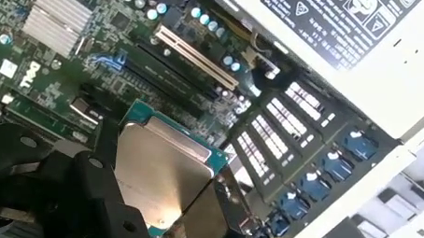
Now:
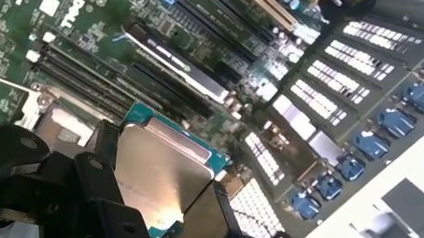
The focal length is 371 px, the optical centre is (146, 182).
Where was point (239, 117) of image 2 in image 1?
hidden
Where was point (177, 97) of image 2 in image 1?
hidden
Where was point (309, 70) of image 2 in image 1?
[255, 121]
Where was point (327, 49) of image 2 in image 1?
[268, 105]
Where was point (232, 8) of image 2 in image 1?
[176, 71]
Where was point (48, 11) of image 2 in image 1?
[7, 74]
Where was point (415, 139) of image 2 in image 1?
[325, 207]
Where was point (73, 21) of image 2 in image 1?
[31, 81]
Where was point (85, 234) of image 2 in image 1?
on the gripper
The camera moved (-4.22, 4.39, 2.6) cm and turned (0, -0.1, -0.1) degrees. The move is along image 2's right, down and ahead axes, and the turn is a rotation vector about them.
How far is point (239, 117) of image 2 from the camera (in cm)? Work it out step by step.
Same point in image 1: hidden, so can't triangulate
Depth: about 28.6 cm
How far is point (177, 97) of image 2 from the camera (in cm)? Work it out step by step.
Same point in image 1: hidden, so can't triangulate
Depth: about 34.4 cm
